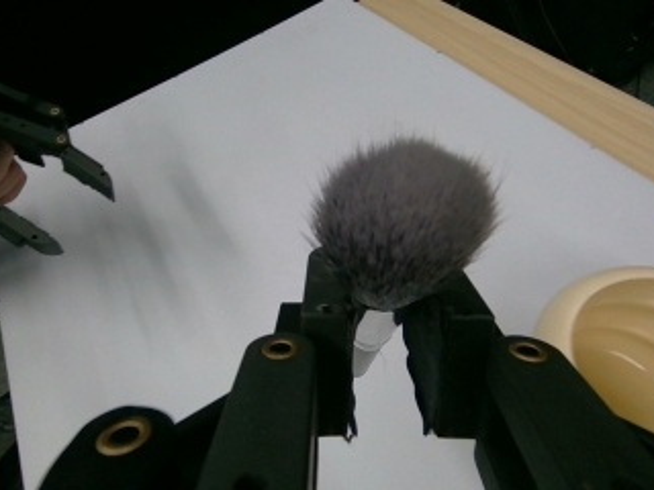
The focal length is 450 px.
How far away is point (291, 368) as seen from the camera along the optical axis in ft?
0.215

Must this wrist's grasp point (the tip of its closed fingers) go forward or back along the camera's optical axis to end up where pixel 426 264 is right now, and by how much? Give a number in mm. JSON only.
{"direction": "back", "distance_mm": 39}

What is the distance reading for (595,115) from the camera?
414 millimetres

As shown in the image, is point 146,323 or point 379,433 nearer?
point 379,433

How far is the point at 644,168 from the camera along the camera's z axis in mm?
371

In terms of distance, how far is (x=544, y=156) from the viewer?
14.63 inches

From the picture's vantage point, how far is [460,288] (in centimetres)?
8.1

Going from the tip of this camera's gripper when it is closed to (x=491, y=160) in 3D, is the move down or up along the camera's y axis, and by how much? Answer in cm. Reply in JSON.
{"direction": "up", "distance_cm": 8.0}

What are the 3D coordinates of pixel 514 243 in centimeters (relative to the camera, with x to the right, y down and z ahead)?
(14.0, -0.1, 33.1)

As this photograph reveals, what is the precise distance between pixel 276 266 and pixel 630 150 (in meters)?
0.324

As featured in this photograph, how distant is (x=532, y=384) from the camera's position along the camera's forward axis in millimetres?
61

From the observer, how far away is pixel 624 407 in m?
0.234

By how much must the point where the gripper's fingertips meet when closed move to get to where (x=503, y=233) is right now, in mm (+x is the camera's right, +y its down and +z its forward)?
(125, -15, 226)

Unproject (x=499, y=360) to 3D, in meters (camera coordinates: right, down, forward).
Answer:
(0.026, 0.018, 0.067)

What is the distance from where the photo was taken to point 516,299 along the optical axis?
0.306 meters

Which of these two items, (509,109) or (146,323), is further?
(509,109)

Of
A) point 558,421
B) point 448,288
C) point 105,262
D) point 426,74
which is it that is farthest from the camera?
point 426,74

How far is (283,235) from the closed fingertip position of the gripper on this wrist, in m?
0.272

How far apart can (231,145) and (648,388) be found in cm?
39.5

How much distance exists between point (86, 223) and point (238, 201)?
0.511ft

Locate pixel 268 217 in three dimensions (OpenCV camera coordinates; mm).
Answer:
(-51, -24, 394)

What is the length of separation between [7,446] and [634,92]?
161.9cm

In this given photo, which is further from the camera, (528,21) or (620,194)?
(528,21)

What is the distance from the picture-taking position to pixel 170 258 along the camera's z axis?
0.391 metres

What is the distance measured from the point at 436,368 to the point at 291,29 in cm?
57.3

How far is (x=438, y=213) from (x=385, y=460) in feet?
0.776

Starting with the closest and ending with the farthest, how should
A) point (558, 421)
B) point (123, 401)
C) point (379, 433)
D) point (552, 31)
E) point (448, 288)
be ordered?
point (558, 421), point (448, 288), point (379, 433), point (123, 401), point (552, 31)
